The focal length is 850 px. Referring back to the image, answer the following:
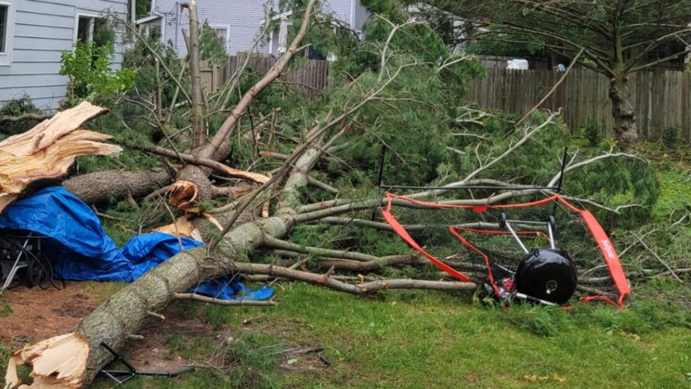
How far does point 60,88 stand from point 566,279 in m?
9.30

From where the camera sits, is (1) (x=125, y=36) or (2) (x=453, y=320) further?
(1) (x=125, y=36)

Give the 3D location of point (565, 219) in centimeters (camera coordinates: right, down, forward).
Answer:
(202, 23, 798)

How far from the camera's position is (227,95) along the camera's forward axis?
9.67 meters

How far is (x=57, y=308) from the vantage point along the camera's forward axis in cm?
613

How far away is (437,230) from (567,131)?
3250mm

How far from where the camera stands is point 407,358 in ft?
18.1

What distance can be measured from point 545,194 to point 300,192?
7.77 ft

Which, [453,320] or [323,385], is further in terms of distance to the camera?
[453,320]

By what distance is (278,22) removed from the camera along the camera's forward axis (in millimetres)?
12141

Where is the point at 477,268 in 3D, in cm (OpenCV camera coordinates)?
(107, 60, 702)

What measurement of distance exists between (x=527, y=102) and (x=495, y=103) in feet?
2.28

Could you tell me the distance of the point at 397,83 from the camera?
8703 millimetres

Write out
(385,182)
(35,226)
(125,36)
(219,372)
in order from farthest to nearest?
1. (125,36)
2. (385,182)
3. (35,226)
4. (219,372)

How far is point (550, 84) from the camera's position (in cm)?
1890

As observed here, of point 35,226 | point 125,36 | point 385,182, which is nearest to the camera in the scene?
point 35,226

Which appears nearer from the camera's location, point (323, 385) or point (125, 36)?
point (323, 385)

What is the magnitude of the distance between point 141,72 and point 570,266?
6.66 meters

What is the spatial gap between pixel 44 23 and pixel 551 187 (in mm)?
8189

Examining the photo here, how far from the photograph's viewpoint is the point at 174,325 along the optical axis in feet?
19.3

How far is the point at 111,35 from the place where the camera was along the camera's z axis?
12384mm

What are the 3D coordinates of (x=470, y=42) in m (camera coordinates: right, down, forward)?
(3.00, -3.67, 20.76)

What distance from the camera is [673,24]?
52.0 feet
